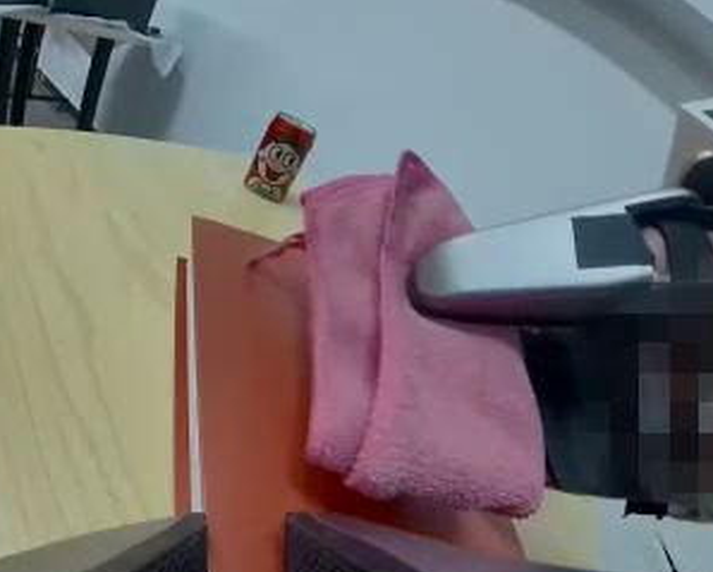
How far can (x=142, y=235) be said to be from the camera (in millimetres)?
221

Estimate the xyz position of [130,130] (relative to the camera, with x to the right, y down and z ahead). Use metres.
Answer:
(-1.114, -0.861, 1.580)

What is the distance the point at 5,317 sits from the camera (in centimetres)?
11.5

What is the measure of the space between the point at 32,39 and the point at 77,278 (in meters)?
1.905

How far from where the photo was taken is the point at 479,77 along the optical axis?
0.913 meters

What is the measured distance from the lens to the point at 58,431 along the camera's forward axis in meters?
0.098

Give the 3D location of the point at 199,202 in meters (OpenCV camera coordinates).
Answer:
(-0.137, -0.080, 0.304)

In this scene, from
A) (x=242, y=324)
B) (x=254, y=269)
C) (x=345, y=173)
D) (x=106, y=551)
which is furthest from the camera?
(x=345, y=173)

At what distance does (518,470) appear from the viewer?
10.7cm

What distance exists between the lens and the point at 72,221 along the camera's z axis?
7.42 inches

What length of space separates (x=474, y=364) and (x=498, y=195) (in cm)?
91.2

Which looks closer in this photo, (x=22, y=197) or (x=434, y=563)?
(x=434, y=563)

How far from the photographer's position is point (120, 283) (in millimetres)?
176

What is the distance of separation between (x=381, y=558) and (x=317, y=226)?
0.122 metres

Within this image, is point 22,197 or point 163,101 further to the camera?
point 163,101

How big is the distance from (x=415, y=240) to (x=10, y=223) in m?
0.227

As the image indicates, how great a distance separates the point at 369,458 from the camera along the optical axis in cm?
10.0

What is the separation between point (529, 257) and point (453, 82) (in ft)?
3.298

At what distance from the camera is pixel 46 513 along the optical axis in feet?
0.249

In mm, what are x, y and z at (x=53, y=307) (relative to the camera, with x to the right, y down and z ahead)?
(-146, 7, 136)

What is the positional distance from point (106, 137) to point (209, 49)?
1.322 metres

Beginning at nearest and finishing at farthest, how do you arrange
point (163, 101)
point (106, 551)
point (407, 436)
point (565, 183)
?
point (106, 551) < point (407, 436) < point (565, 183) < point (163, 101)

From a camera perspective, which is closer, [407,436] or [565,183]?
[407,436]
